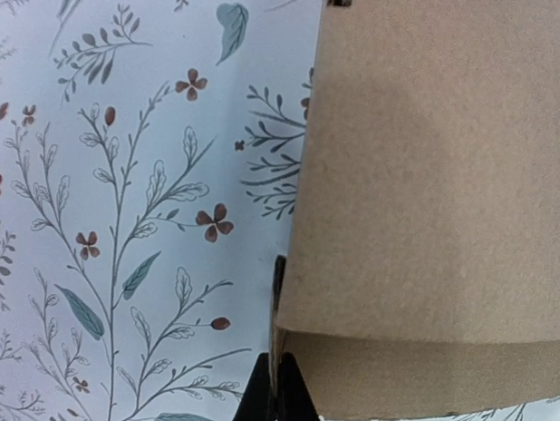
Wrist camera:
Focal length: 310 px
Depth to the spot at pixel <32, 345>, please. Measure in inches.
about 5.1 inches
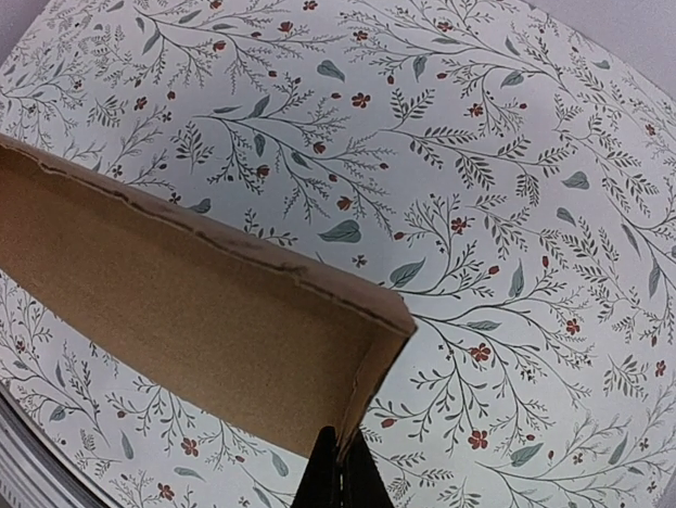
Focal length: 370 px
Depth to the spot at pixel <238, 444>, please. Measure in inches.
about 11.1 inches
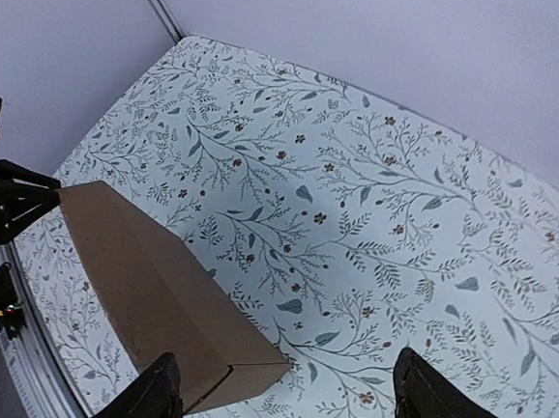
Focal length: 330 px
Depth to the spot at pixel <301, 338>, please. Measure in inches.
about 15.2 inches
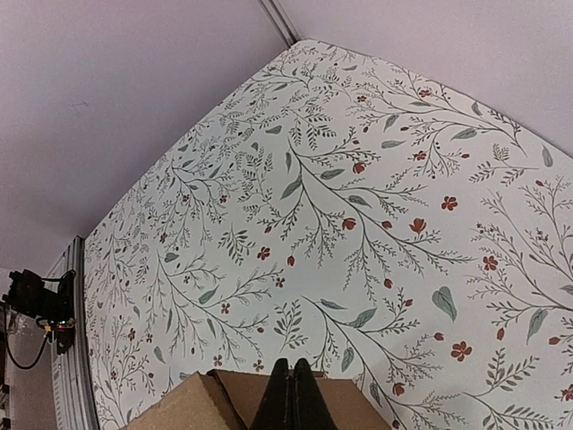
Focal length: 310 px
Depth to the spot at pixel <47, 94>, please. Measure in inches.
about 17.9 inches
